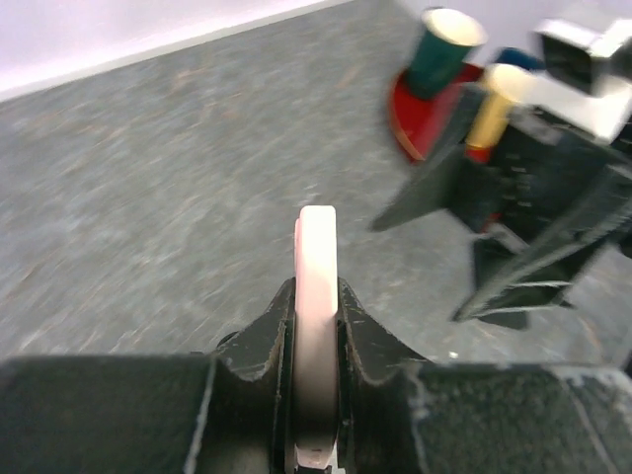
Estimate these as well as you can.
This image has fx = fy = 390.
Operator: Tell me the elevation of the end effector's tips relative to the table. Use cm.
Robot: Roughly 26.0 cm
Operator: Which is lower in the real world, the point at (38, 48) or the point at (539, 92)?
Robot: The point at (38, 48)
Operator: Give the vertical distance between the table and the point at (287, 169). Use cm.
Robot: Roughly 0.0 cm
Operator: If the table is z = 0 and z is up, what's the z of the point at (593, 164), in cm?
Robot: Roughly 26.5 cm
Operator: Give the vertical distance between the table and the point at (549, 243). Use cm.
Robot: Roughly 23.8 cm
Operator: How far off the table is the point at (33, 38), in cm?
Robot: Roughly 3.9 cm
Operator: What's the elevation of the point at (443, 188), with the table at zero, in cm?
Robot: Roughly 18.1 cm
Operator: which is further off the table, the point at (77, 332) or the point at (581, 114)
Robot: The point at (581, 114)
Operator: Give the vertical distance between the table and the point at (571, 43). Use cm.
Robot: Roughly 30.2 cm
